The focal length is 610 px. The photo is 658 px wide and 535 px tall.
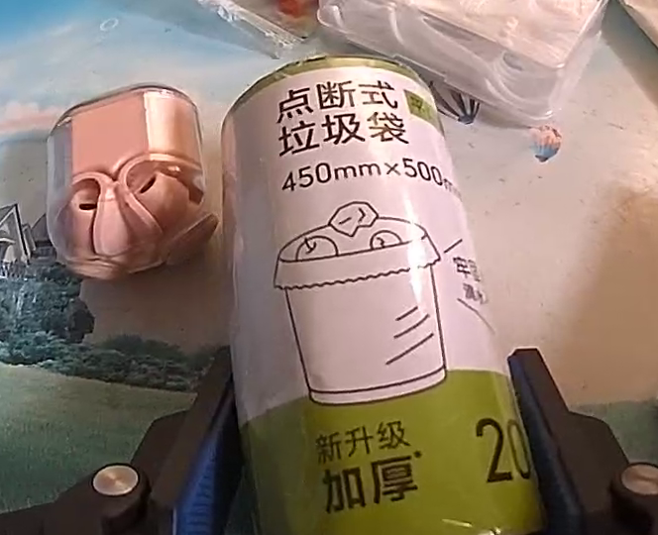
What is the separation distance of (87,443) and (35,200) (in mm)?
74

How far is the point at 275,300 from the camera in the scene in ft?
0.306

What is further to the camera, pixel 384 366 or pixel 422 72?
pixel 422 72

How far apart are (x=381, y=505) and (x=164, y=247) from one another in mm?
80

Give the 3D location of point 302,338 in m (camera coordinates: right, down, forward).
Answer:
(-0.004, 0.010, 0.089)

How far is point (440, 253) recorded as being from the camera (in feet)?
0.316

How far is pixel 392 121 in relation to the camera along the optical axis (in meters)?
0.107

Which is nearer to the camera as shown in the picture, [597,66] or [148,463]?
[148,463]

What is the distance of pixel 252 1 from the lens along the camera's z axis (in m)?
0.187

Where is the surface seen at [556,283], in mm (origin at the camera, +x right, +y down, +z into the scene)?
(54, 5, 139)

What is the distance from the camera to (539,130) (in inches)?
6.31

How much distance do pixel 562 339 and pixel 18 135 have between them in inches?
6.66

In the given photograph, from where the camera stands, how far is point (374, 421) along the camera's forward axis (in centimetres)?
8.1

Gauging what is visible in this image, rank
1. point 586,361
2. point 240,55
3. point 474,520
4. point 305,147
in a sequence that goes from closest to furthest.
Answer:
point 474,520
point 305,147
point 586,361
point 240,55

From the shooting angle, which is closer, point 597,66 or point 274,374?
point 274,374

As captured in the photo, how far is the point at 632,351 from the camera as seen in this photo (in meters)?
0.129

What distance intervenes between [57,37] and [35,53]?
10 mm

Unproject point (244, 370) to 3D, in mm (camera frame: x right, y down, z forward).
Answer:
(-14, 16, 96)

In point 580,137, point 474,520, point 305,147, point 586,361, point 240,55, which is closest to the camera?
point 474,520

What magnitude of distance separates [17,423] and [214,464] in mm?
72

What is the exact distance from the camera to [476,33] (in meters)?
0.153

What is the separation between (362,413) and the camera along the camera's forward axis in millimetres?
82

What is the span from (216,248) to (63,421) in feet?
0.187
